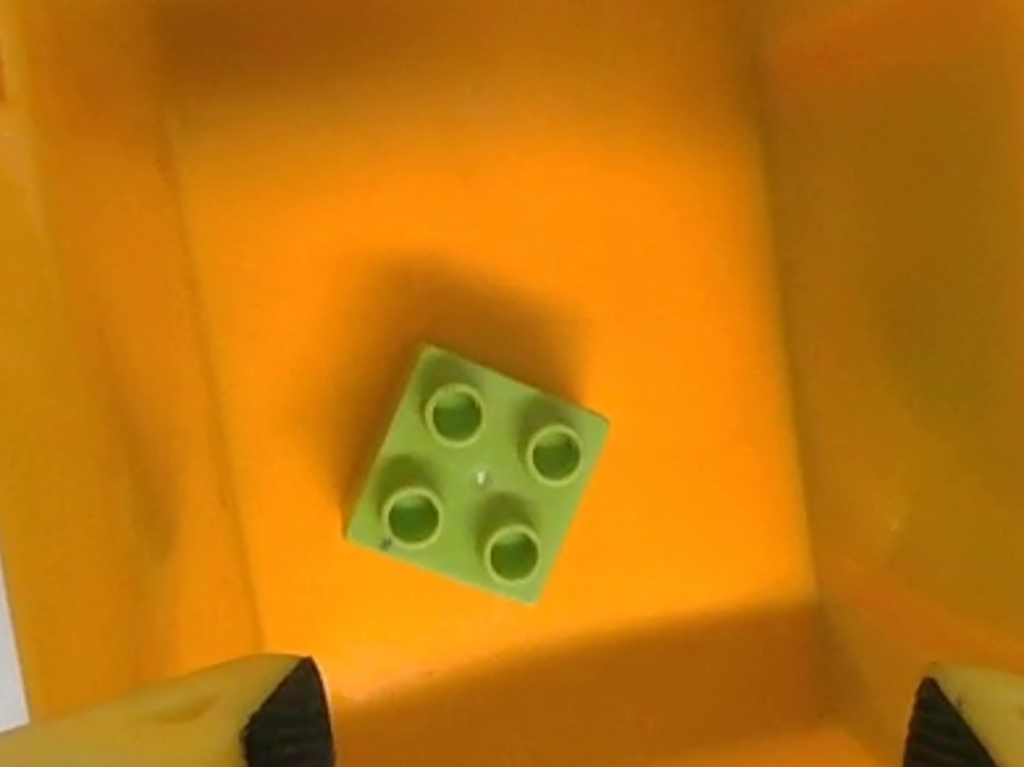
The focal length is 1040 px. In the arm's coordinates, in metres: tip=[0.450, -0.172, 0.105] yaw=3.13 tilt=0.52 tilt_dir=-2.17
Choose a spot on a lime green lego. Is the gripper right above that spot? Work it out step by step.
Lime green lego: pixel (487, 458)
Where the gripper would land: (484, 551)
Error right in the image ≈ 0.001 m
Error up in the image ≈ 0.014 m
Image right, in the arm's axes = (cos(yaw), sin(yaw)) = (cos(3.13), sin(3.13)) = (-1.000, 0.012)
Image up, in the arm's axes = (-sin(yaw), cos(yaw)) = (-0.012, -1.000)
Move = error right × image right + error up × image up = 0.001 × (-1.000, 0.012) + 0.014 × (-0.012, -1.000) = (-0.001, -0.014) m
Goal = tip + move = (0.450, -0.172) + (-0.001, -0.014) = (0.449, -0.186) m
Distance to move = √((-0.001)² + (-0.014)²) = 0.014 m
Lined up (within 0.02 m)? 0.014 < 0.02, so yes
